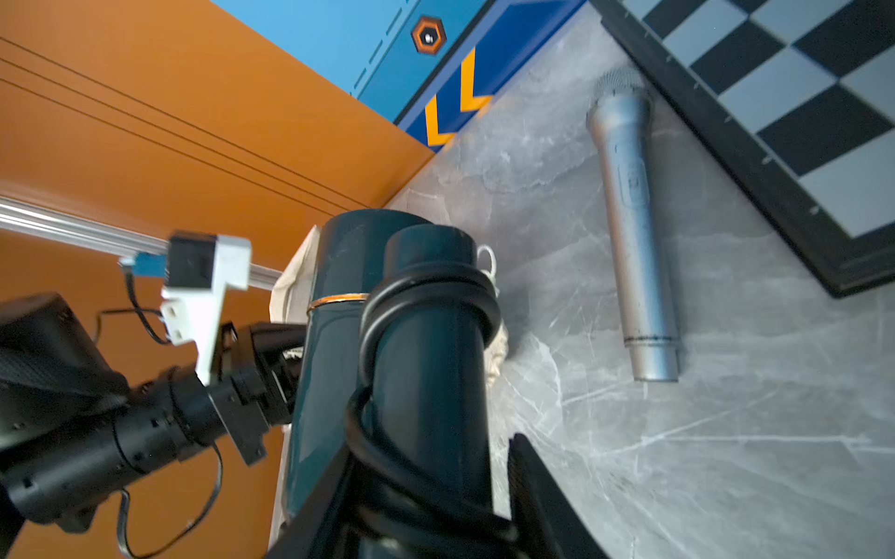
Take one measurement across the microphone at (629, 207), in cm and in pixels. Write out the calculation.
Physical span ≈ 22.8 cm
Opposite edges: (614, 68), (649, 380)
Apparent span = √((649 - 614)² + (380 - 68)²) = 314 px
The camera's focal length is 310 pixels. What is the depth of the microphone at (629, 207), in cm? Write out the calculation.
Depth = focal length · physical span / apparent span = 310 · 22.8 / 314 = 22.5 cm
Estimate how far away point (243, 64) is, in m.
0.433
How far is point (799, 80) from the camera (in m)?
0.173
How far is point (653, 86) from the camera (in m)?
0.269
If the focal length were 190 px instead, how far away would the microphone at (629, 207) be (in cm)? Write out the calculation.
Depth = focal length · physical span / apparent span = 190 · 22.8 / 314 = 13.8 cm
